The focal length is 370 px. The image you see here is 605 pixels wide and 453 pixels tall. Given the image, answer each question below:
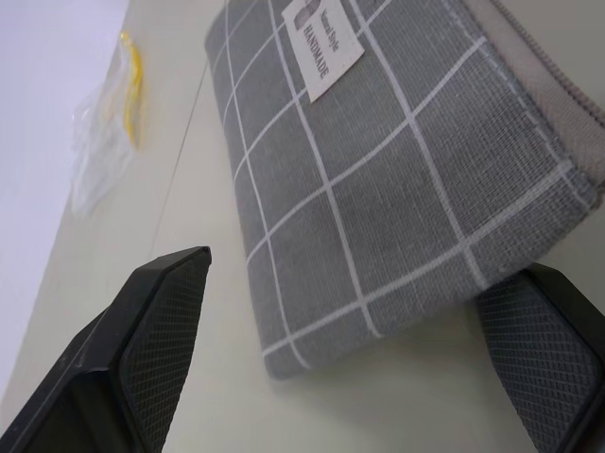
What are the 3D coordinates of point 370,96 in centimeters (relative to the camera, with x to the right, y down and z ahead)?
(1.9, -3.7, 10.6)

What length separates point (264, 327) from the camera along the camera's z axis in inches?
5.36

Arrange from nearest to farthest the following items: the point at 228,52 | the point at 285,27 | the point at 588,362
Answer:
the point at 588,362 → the point at 285,27 → the point at 228,52

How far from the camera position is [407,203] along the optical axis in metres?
0.089

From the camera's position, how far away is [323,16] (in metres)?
0.131

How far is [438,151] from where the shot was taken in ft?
0.275

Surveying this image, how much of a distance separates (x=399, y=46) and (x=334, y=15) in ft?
0.127

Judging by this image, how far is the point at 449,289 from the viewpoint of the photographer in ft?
0.259

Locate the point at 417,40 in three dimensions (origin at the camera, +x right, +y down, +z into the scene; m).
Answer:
(0.030, -0.049, 0.096)

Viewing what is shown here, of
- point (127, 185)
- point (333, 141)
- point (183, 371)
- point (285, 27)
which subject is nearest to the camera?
point (183, 371)

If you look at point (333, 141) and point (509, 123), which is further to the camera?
point (333, 141)

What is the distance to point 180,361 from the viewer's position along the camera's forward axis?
7.8cm

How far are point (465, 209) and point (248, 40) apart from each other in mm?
143

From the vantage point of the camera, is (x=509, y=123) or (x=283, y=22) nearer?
(x=509, y=123)

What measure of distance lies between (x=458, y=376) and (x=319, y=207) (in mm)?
60

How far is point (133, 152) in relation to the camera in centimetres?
36.2

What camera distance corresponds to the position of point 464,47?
83 mm

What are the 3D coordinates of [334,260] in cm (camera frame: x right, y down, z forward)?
(0.9, 0.9, 10.9)

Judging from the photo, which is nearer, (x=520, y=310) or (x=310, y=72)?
(x=520, y=310)

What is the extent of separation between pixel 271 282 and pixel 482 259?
0.251 ft

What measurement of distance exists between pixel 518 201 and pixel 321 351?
0.220 feet

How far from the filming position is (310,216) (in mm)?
119

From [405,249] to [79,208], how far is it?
1.591 ft
